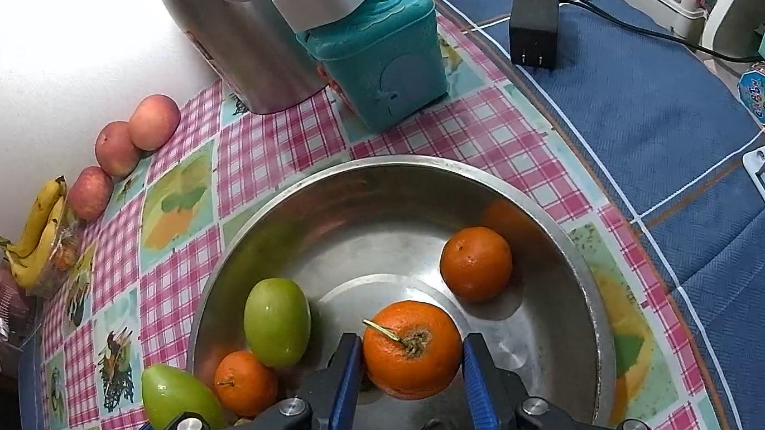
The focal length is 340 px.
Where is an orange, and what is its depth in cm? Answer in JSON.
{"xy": [414, 368], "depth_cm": 10.8}
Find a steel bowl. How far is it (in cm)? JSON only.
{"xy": [359, 232], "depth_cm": 20.9}
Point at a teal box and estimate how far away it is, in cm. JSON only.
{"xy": [380, 56], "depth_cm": 18.0}
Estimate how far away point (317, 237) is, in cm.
21.1
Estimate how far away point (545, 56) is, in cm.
21.5
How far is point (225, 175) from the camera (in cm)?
27.1
